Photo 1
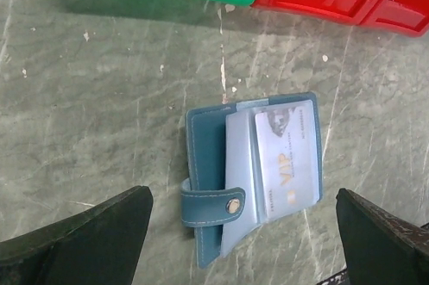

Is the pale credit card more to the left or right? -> Right
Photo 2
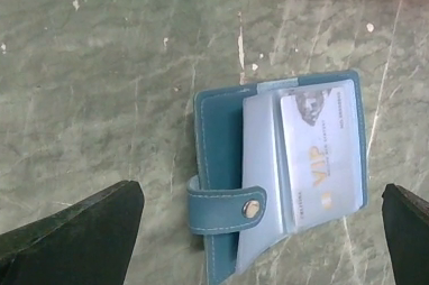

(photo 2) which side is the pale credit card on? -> Right
